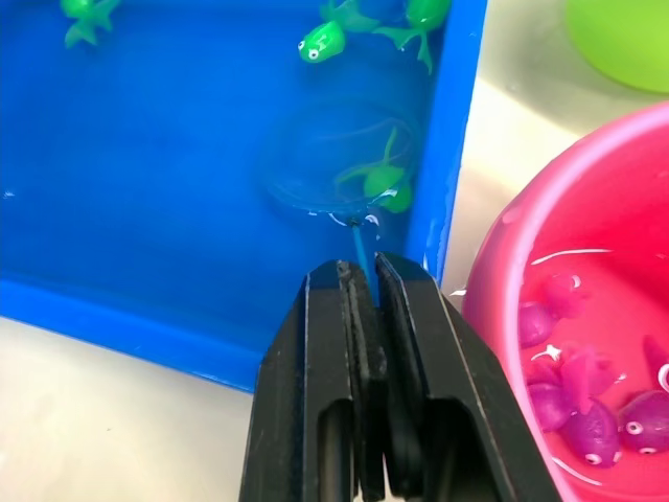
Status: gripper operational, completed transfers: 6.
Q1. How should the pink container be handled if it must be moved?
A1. It should be kept level and moved slowly, so that the liquid and toys inside do not spill.

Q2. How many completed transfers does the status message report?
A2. 6 transfers

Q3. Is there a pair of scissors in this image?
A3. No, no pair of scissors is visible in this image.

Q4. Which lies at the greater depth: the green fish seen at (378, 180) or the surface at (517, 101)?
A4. the surface at (517, 101)

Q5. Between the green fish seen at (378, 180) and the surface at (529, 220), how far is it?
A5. 81 mm

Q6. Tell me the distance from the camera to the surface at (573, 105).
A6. 196 mm

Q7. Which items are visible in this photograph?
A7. The photograph shows toy fish in green and purple-pink, a blue tray, a pink container, a scoop-like tool with a round end, part of a lime green object and a black gripper.

